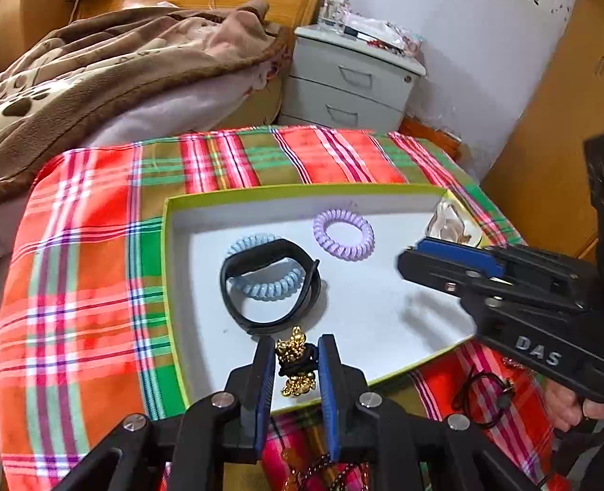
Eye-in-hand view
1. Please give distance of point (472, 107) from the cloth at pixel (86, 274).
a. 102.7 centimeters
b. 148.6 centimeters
b.
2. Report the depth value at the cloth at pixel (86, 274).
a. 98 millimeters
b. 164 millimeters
b.
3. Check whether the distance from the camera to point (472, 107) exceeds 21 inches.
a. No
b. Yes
b.
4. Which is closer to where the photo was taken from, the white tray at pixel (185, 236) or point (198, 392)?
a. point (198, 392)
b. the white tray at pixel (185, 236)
a.
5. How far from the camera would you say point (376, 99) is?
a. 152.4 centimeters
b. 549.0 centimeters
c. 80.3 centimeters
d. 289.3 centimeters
c.
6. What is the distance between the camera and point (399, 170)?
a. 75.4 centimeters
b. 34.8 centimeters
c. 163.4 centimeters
b.
